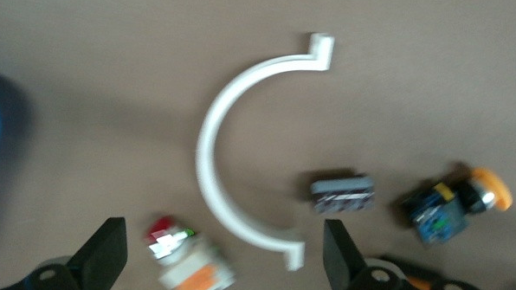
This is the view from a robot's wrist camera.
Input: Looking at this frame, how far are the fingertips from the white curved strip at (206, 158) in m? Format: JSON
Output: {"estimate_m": 0.099}
